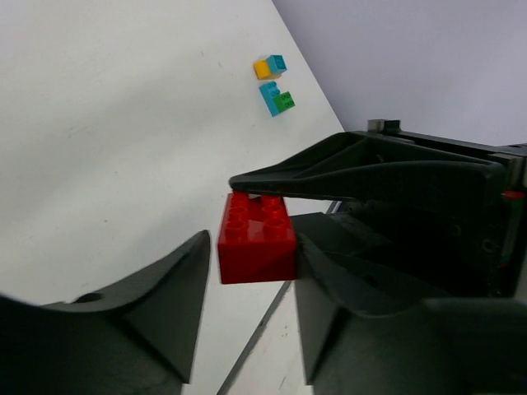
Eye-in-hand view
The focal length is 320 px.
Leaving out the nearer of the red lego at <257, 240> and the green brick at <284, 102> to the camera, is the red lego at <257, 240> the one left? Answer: no
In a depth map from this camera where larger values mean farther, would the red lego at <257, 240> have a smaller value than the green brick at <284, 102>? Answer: yes
